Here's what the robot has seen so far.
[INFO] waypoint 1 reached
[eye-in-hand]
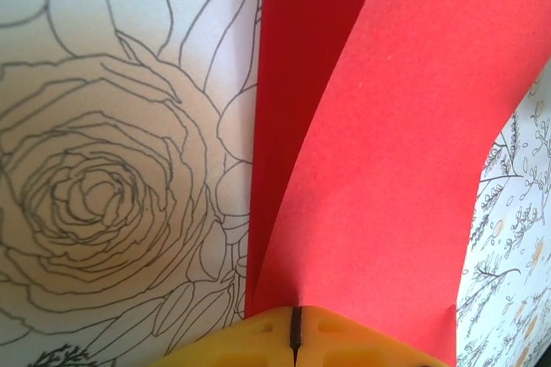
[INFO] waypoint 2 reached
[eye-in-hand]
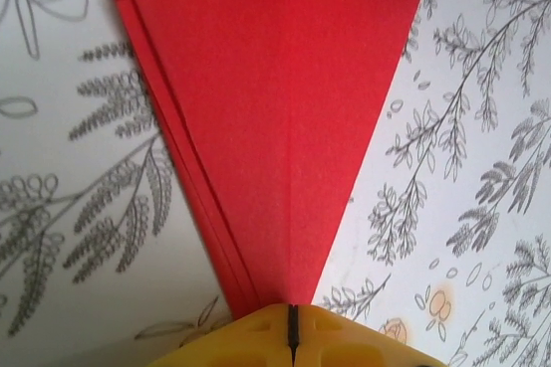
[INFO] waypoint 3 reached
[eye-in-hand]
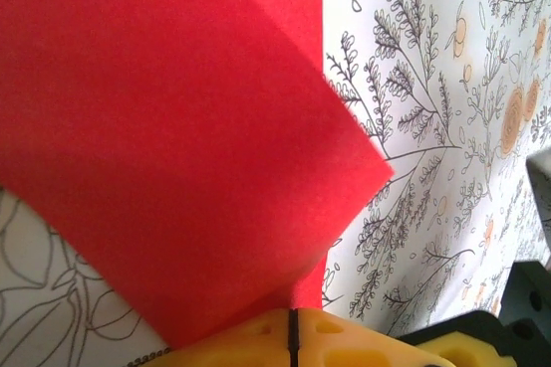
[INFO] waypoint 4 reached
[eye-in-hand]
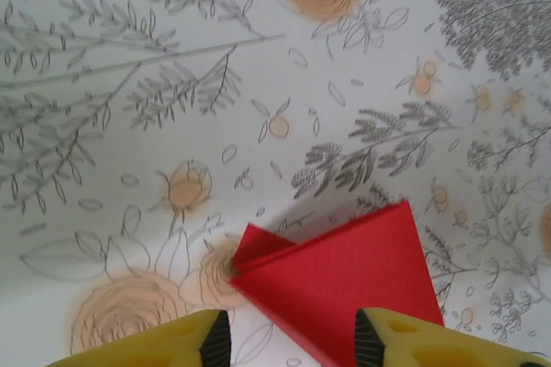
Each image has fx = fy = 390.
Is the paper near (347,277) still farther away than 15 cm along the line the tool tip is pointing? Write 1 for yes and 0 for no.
0

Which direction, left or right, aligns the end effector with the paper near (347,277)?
Right.

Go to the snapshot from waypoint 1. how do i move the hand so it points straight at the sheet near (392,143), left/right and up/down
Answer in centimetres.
2.4 cm right, 3.9 cm up.

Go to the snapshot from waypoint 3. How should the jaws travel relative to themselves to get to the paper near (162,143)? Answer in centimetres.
2.0 cm left, 5.2 cm up, 1.4 cm back.

